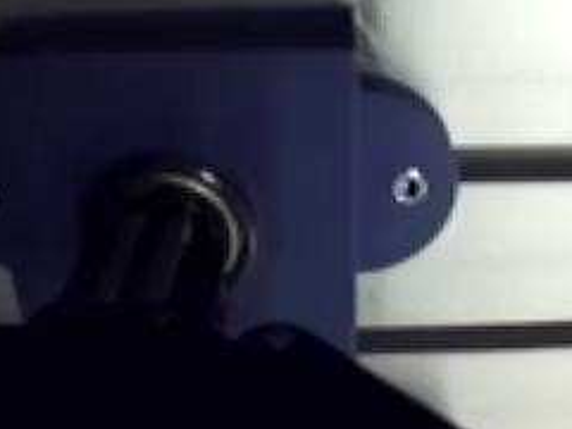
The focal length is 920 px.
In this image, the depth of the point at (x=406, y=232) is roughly 199 millimetres.
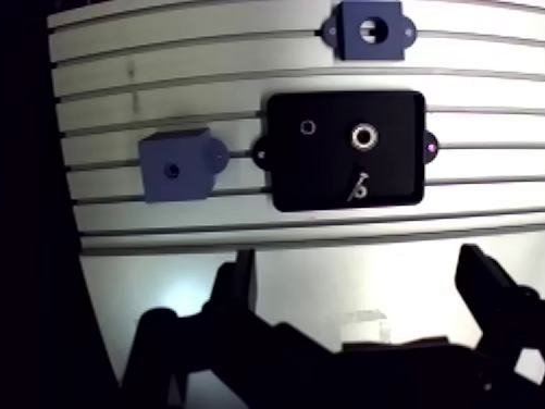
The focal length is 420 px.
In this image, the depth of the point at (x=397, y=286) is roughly 580 millimetres.
